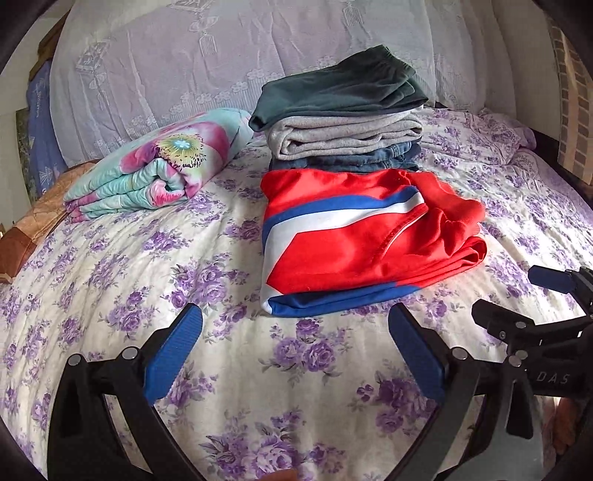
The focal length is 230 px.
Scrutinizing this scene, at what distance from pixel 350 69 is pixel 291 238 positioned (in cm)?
29.6

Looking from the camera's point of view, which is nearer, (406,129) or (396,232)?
(396,232)

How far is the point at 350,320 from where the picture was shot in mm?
158

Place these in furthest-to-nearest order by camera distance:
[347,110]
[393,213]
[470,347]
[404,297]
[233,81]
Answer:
[233,81]
[347,110]
[393,213]
[404,297]
[470,347]

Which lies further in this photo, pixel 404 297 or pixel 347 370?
pixel 404 297

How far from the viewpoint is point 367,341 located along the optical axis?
0.466 ft

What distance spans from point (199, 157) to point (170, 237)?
0.165m

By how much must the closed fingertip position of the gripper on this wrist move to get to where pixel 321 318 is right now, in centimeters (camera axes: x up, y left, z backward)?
(-2.2, -2.0, -3.3)

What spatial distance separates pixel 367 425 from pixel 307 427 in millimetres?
35

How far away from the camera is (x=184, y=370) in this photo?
0.429 feet

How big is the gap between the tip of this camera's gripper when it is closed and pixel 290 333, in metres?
0.039

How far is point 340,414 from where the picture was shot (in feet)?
0.336

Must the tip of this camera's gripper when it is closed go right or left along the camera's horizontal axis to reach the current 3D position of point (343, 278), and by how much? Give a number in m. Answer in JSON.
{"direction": "right", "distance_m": 0.035}

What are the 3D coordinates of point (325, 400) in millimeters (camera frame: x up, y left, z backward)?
(-94, -19, -112)

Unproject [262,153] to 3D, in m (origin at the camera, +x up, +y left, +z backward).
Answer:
(0.222, 0.079, -0.534)

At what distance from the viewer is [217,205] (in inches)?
12.67

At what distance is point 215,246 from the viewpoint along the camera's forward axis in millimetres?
242

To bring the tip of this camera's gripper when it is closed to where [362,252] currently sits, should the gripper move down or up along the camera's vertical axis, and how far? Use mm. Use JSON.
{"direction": "up", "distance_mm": 27}

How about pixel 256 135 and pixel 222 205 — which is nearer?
pixel 222 205

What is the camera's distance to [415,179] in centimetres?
24.2

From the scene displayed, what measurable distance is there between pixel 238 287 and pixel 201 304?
3.6cm

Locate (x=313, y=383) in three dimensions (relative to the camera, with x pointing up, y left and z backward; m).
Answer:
(-0.088, -0.012, -0.123)

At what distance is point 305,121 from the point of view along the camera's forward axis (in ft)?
0.827

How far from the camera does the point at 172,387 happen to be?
11.9cm

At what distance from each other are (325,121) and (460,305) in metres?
0.248

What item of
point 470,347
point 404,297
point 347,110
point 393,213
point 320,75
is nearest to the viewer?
point 470,347

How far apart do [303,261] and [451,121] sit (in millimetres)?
682
